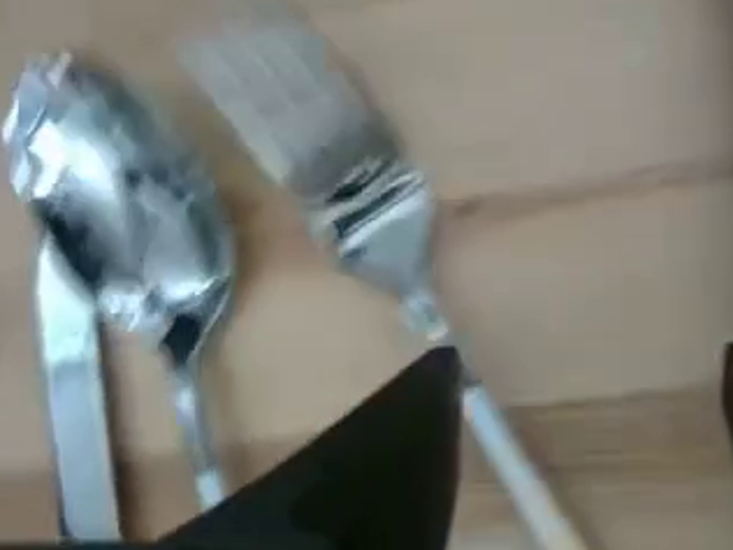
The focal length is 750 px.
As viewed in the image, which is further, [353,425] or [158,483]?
[158,483]

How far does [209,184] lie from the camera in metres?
0.17

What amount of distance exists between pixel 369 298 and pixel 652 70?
7.9 centimetres

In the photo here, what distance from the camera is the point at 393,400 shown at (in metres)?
0.09

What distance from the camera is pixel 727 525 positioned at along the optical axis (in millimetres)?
151

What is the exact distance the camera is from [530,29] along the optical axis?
0.16m

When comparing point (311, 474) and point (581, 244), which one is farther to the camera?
point (581, 244)

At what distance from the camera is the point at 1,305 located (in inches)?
7.57

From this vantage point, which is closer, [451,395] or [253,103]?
[451,395]

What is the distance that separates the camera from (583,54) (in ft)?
0.51

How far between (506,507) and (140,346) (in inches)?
3.52

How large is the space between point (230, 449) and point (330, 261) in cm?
4.8

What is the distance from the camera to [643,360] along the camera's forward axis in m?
0.15

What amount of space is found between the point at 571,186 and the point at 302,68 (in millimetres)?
64

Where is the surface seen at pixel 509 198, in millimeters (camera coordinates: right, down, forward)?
(31, -16, 159)

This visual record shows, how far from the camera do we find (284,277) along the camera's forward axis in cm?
16.9

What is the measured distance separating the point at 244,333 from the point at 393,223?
0.04 meters

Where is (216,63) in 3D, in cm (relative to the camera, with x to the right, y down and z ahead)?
(-3.2, -4.6, 17.2)

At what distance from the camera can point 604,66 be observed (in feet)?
0.51

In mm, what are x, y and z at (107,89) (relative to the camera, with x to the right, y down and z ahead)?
(-55, -41, 175)
